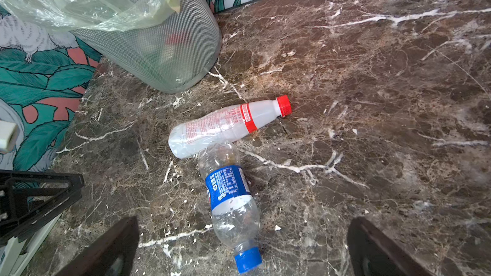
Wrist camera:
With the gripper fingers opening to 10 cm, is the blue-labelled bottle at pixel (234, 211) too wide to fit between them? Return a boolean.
False
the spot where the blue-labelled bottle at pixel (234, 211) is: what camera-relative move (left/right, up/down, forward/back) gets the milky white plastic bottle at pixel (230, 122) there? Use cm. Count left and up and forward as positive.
(-0.9, -9.7, -7.0)
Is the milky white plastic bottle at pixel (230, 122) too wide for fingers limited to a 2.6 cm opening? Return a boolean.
True
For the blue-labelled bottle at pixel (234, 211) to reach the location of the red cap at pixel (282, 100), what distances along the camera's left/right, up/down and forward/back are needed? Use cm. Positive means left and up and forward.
(-7.3, 13.0, 7.1)
